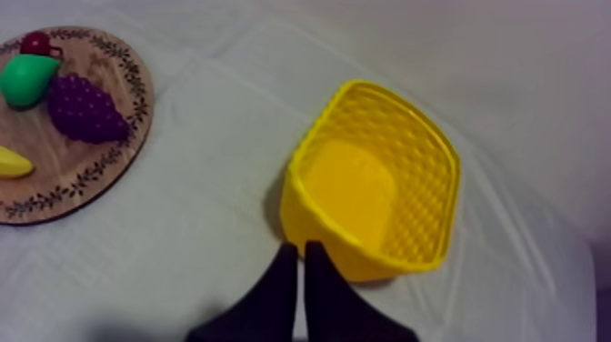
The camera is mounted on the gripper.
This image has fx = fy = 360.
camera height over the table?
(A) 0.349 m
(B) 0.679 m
A

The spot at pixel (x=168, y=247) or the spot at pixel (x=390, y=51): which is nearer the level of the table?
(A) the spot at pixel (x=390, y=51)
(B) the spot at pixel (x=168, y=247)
B

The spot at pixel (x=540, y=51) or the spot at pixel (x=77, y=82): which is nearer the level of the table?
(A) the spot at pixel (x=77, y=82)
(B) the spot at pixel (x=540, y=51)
A

